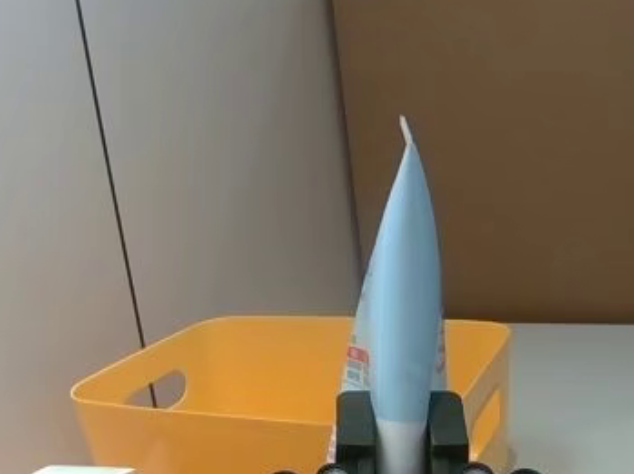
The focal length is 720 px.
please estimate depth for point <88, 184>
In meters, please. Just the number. 0.607
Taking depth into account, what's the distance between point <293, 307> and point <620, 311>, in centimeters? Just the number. 40.3
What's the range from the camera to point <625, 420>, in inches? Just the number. 24.2
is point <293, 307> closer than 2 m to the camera yep
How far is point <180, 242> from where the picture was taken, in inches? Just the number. 27.8
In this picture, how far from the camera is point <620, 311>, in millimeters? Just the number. 847
